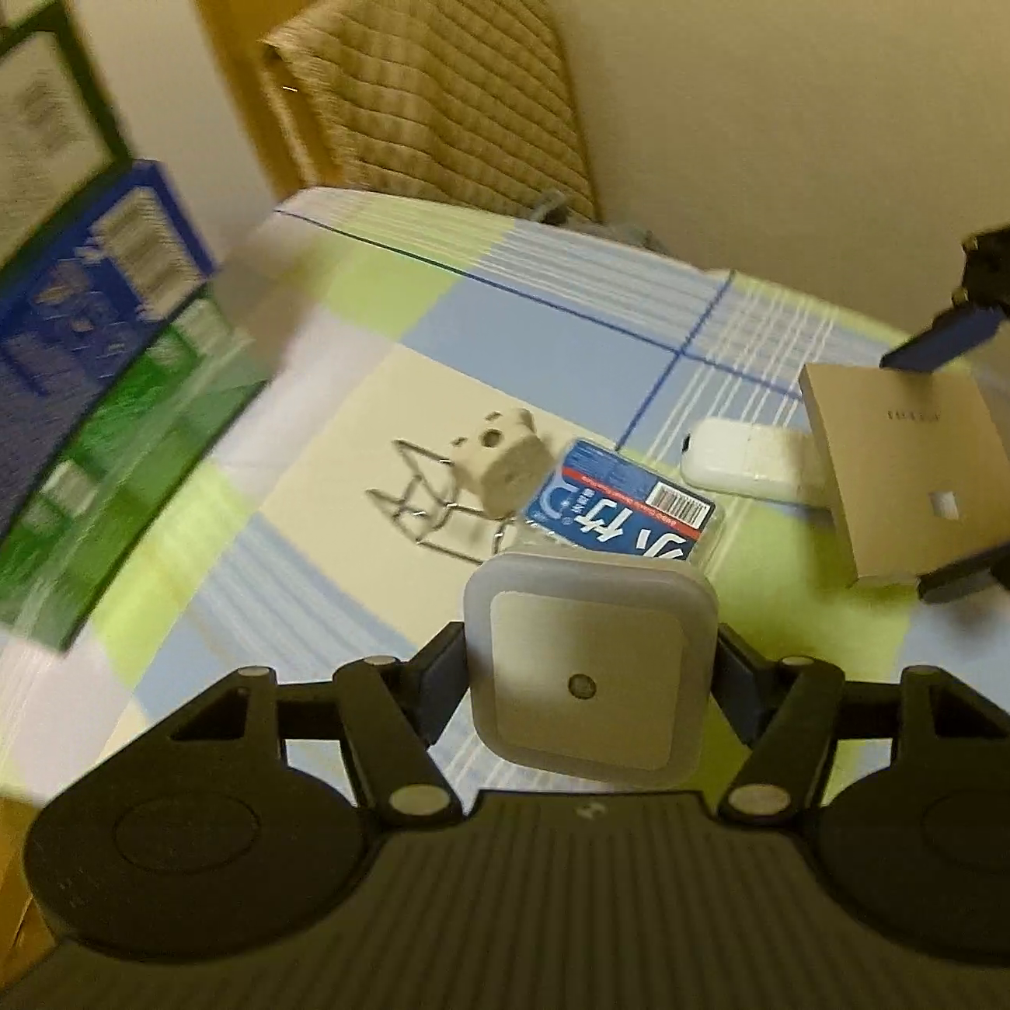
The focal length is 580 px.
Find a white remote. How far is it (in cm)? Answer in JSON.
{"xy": [757, 461], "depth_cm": 28.1}
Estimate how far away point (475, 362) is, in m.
0.35
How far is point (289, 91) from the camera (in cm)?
39.5
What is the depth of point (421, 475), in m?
0.31
